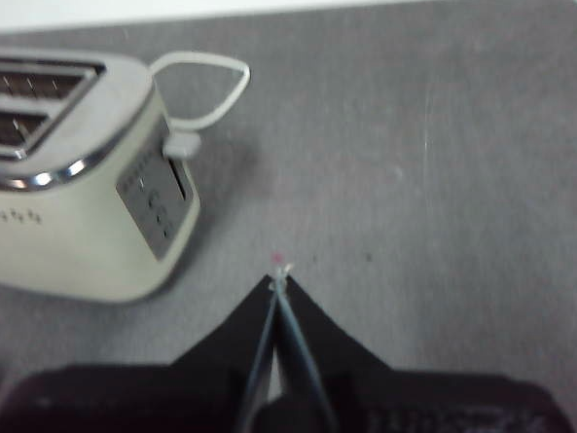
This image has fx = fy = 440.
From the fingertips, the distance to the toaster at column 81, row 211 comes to 215mm.
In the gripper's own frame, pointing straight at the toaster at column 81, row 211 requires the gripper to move down.
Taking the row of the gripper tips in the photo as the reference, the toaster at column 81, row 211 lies above it.
